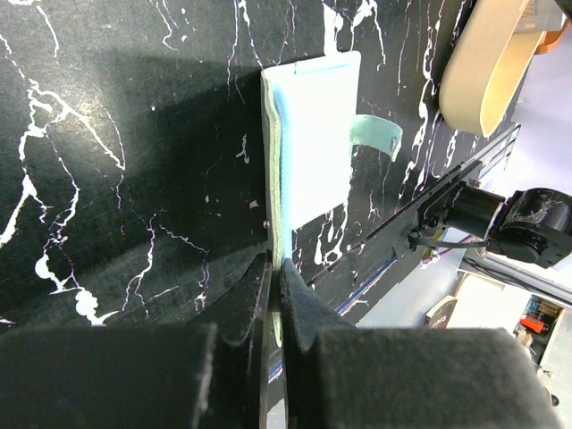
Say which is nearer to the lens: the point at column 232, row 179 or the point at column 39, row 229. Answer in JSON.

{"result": "point at column 39, row 229"}

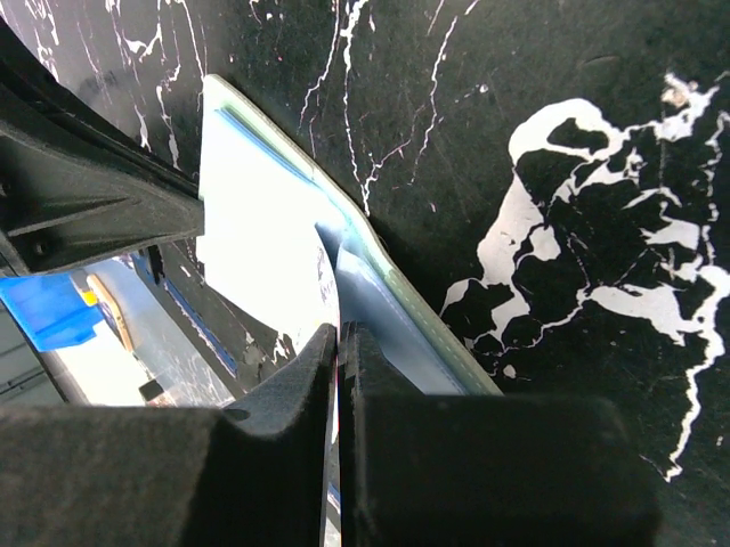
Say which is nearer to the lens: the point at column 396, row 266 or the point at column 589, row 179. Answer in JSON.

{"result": "point at column 589, row 179"}

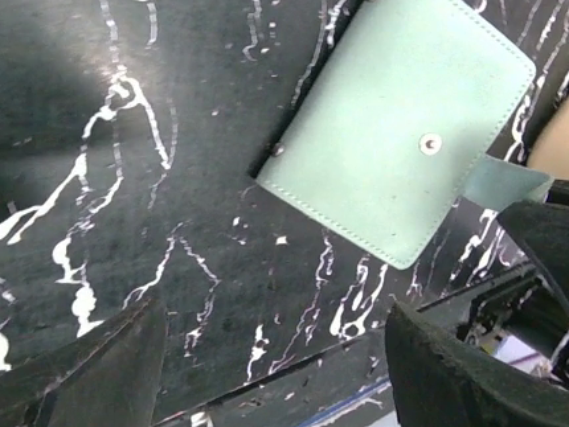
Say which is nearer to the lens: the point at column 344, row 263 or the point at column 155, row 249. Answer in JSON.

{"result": "point at column 155, row 249"}

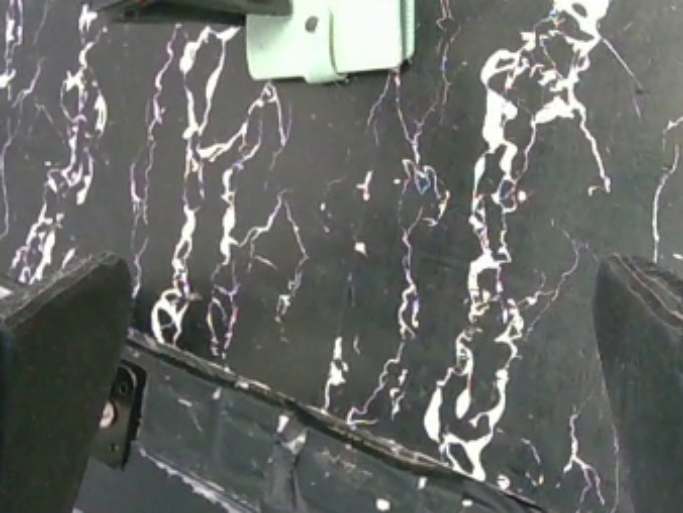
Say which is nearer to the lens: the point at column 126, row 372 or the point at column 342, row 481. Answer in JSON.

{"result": "point at column 342, row 481"}

